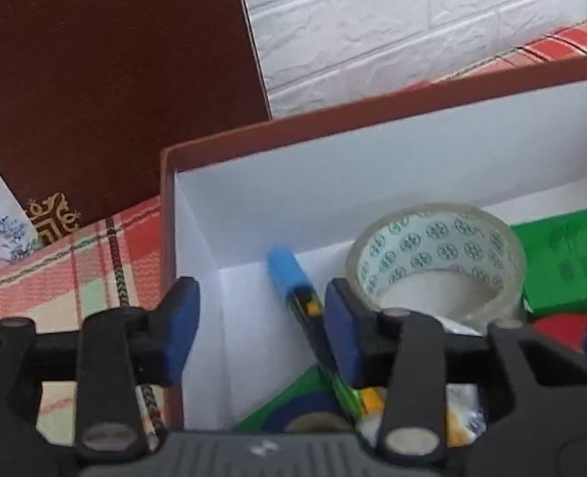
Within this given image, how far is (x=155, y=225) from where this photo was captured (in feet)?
1.155

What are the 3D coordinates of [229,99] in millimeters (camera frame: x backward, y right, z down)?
(-366, -47, -102)

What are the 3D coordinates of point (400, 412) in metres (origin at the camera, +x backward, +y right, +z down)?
(-0.071, 0.016, 0.026)

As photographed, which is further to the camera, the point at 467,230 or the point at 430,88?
the point at 467,230

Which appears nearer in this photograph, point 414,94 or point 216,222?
point 414,94

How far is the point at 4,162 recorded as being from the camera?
1.030 feet

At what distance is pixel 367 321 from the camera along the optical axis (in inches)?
4.40

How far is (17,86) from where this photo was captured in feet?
0.939

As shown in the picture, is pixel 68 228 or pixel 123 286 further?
pixel 68 228

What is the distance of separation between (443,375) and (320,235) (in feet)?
0.747

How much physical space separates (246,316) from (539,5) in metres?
0.469

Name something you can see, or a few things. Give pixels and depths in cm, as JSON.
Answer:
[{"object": "red-brown box", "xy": [479, 86], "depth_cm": 24.2}, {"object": "green packet", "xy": [579, 257], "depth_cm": 23.5}, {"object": "blue-capped marker", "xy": [293, 278], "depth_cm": 28.4}, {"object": "brown board", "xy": [82, 38], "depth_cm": 28.8}]

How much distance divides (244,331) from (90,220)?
0.167 meters

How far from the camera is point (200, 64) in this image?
339mm

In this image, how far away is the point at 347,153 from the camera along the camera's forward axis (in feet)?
0.845

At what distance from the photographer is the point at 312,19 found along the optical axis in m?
0.380

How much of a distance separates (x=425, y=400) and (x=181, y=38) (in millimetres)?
307

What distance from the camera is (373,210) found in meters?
0.296
